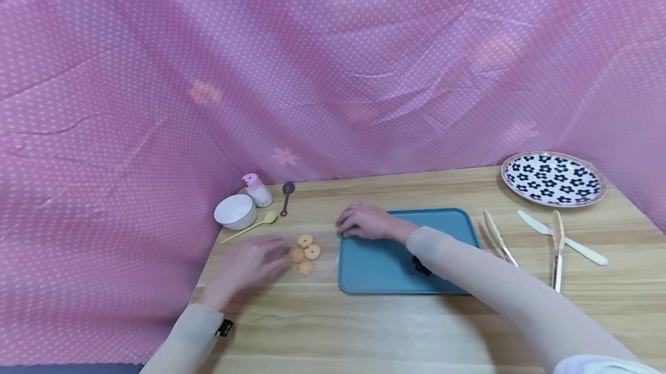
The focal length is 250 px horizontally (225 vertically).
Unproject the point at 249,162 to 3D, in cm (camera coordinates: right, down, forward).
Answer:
(-26.2, -8.2, 73.9)

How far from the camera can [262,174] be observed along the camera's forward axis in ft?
2.55

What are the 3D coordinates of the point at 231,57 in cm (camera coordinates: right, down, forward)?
(-20.0, -27.2, 47.0)

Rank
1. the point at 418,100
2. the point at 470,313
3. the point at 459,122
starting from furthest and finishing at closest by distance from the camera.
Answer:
the point at 459,122 → the point at 418,100 → the point at 470,313

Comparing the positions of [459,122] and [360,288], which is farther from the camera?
[459,122]

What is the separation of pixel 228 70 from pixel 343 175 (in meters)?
0.43

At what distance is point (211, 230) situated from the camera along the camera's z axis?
697mm

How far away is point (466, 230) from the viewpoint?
0.57m

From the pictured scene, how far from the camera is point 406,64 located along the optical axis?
481mm

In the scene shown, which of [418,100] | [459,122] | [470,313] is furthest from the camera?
[459,122]

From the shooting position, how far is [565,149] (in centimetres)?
67.3

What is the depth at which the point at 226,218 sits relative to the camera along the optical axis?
691 millimetres

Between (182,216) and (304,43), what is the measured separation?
19.66 inches

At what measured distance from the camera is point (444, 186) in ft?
2.26

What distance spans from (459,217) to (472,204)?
0.214ft

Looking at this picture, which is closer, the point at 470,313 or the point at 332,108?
the point at 470,313

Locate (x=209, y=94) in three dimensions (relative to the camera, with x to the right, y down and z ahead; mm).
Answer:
(-287, -232, 560)

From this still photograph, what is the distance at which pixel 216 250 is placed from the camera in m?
0.68

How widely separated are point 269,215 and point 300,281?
0.24 metres

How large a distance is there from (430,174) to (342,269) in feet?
1.31

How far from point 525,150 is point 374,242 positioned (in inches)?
19.20

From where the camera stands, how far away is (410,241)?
1.514ft
